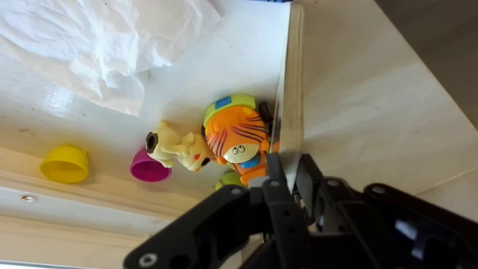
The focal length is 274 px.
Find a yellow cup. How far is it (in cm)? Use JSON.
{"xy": [65, 164], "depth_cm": 40.1}
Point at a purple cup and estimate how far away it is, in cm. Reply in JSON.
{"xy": [149, 168], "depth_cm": 42.1}
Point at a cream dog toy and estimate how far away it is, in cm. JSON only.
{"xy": [182, 147], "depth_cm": 35.6}
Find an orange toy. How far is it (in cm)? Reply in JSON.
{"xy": [239, 131], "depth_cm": 33.2}
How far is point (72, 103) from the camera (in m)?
0.341
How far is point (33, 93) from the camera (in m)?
0.323
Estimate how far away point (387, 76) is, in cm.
35.3
